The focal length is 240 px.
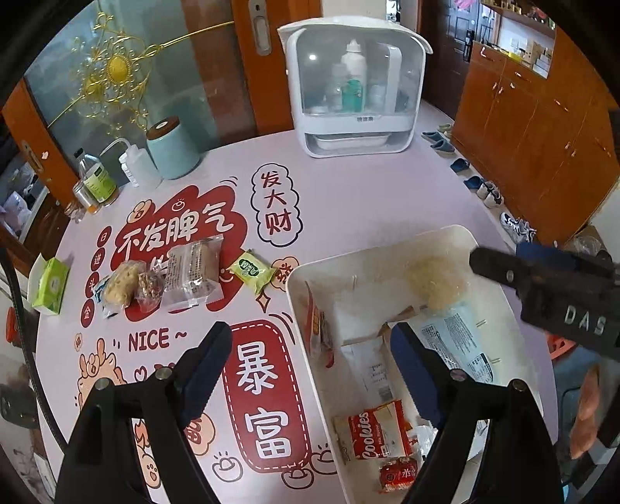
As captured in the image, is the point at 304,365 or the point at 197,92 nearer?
the point at 304,365

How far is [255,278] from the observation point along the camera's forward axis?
1.047ft

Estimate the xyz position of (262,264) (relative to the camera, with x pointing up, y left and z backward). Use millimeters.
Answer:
(-3, 64, -329)

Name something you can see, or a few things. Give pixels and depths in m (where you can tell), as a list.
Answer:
- clear-fronted cabinet [355,85]
- table [368,193]: 0.406 m
- teal canister [170,149]: 0.413 m

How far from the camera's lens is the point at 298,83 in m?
0.315

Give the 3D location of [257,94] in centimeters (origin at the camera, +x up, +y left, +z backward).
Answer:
(40.2, 12.3, -45.8)

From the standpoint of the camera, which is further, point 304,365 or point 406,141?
point 406,141

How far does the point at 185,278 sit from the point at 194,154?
0.348m

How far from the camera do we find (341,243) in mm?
357

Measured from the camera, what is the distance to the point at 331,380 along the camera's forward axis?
0.849 ft

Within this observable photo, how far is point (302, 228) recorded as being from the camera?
14.79 inches

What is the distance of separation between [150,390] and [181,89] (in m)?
0.630

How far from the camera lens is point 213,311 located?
0.315 metres

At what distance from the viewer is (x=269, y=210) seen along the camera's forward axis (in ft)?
1.314

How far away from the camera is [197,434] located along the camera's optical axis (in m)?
0.226

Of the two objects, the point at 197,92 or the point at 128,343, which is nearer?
the point at 128,343

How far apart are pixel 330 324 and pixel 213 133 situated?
0.574 m

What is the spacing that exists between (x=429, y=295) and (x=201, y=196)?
44.2cm
